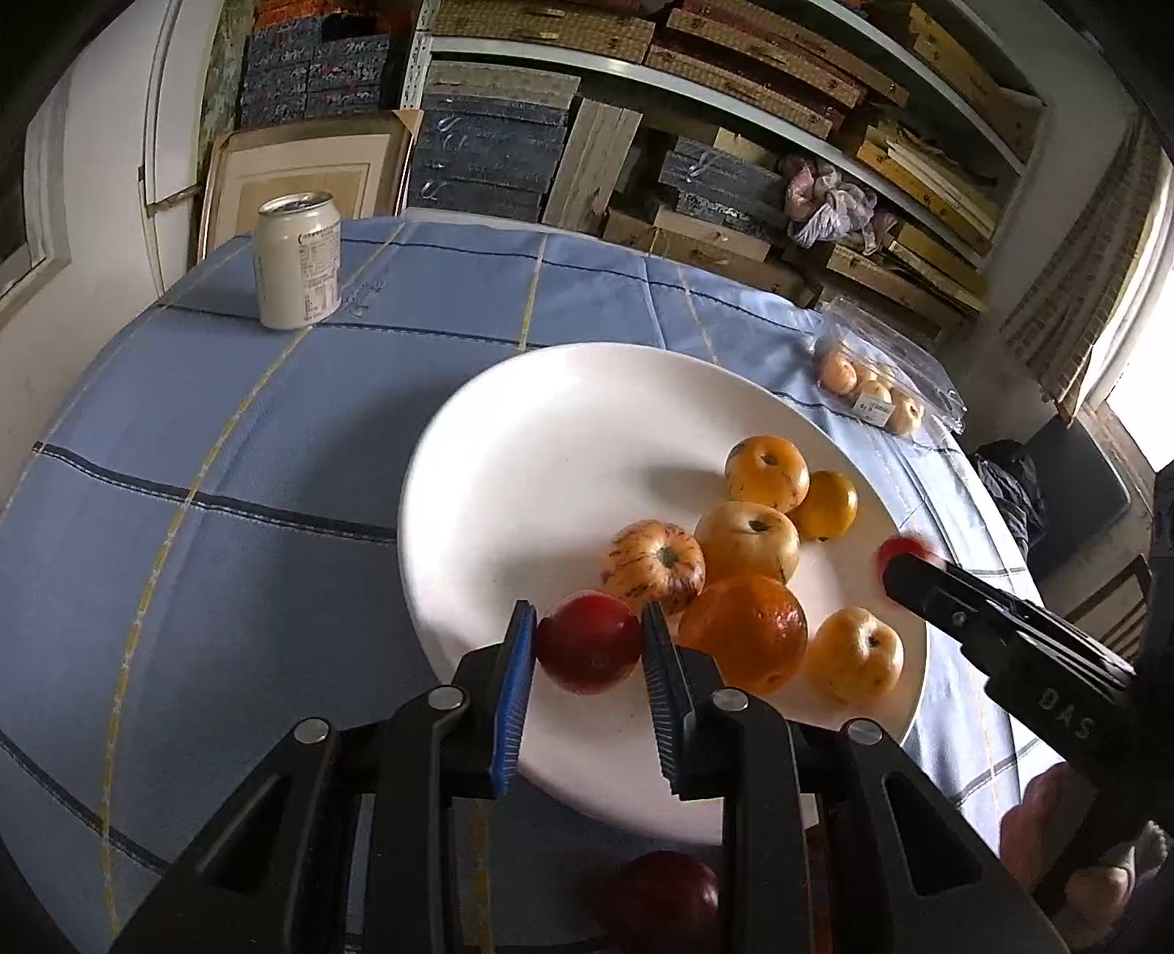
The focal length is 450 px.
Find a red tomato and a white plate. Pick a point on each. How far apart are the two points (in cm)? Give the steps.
Red tomato: pixel (588, 641), depth ≈ 11.1 cm
White plate: pixel (556, 448), depth ≈ 22.1 cm
Offset across the image ≈ 6.3 cm
Depth offset = 22.1 - 11.1 = 11.0 cm
Total distance = sqrt(offset across the image^2 + depth offset^2) = sqrt(6.3^2 + 11.0^2) = 12.7 cm
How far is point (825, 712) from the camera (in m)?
0.16
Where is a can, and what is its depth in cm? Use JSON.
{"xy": [299, 230], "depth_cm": 19.8}
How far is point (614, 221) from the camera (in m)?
1.06
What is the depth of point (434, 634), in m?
0.12
